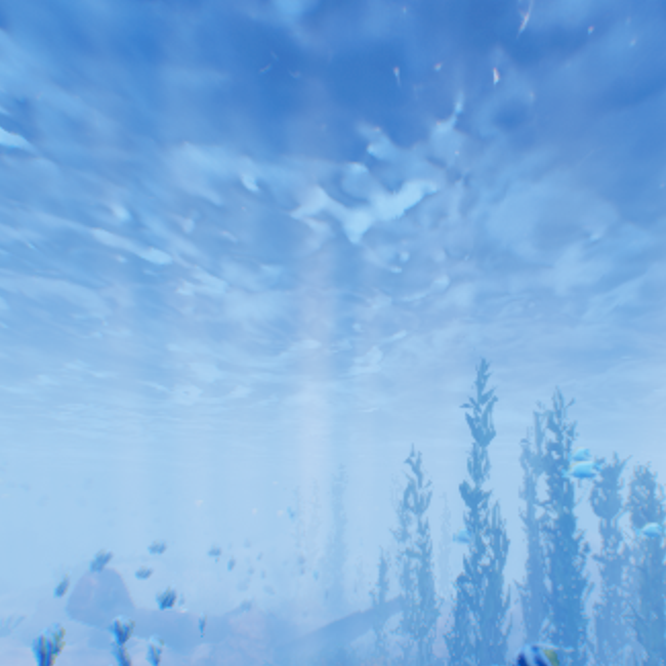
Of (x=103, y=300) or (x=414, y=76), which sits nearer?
(x=414, y=76)

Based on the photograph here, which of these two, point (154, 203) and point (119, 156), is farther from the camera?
point (154, 203)

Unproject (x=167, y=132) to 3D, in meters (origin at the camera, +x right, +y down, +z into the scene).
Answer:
(-3.23, -4.02, 15.11)

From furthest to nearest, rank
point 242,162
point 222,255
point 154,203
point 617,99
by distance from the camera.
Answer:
point 222,255, point 154,203, point 242,162, point 617,99

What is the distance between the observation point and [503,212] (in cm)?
1671

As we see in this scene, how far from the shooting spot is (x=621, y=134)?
43.4 ft

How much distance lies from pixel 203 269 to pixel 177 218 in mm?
3341

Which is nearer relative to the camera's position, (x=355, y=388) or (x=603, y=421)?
(x=355, y=388)

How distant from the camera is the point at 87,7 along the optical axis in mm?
12079

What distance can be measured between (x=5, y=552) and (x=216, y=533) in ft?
55.8

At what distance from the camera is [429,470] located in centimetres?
7384

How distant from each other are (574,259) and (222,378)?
848 inches

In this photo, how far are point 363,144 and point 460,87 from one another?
273cm

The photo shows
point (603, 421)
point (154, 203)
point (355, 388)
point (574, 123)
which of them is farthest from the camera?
point (603, 421)

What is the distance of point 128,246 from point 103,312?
21.9 ft

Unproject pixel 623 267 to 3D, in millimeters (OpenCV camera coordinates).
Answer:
(8882, -1995, 19054)

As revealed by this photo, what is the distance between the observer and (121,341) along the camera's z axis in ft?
99.3

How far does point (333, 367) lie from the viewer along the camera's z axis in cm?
3242

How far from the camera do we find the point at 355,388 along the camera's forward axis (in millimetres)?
36288

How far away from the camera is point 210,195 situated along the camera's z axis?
17.5 metres

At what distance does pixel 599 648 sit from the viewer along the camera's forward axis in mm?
14625

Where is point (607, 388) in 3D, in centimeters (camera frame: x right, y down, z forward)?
(1479, 296, 3311)

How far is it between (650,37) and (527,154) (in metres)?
3.78
